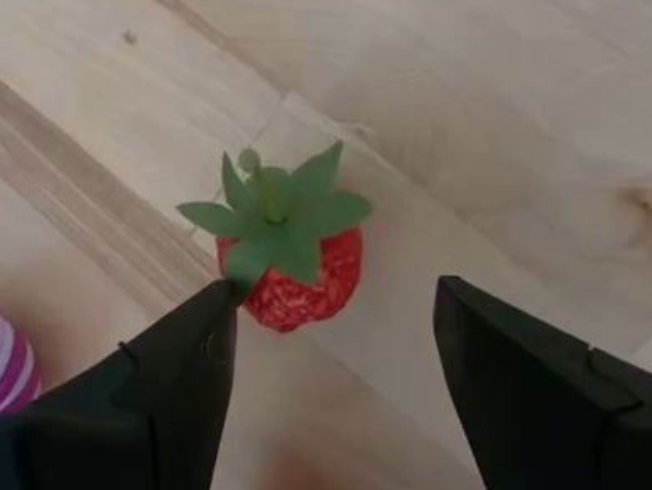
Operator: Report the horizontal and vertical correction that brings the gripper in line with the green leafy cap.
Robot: Move 0.4 in left and 0.7 in up to align with the green leafy cap.
